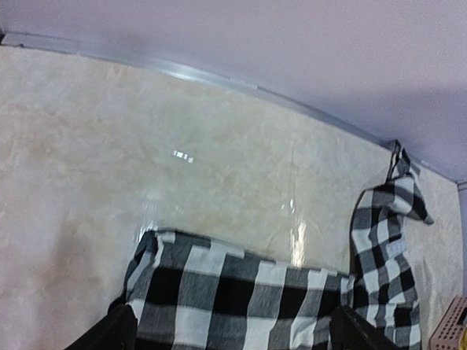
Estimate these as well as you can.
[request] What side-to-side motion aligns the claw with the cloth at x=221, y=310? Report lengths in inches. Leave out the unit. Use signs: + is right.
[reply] -0.5
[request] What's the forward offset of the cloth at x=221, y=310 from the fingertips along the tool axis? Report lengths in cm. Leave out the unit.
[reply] 12.0
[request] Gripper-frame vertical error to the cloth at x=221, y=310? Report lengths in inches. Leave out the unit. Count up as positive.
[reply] -5.6
